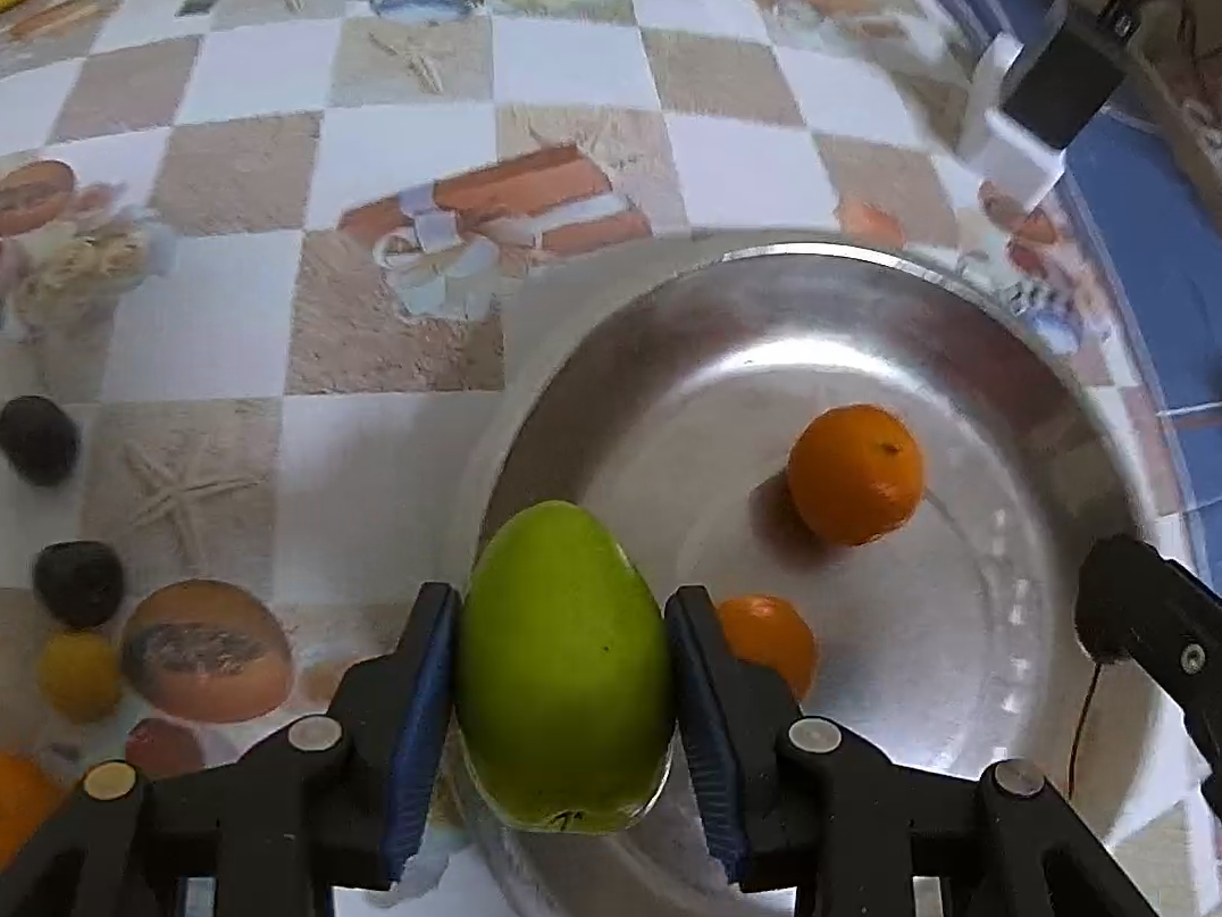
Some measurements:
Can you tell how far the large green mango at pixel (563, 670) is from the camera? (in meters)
That's 0.097 meters.
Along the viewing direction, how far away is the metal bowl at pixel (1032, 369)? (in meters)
Estimated at 0.202 meters.
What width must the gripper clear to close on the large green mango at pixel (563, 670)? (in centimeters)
Best guess: 3.3 centimeters.
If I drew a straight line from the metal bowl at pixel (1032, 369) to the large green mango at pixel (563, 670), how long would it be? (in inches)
I'd say 8.0 inches.
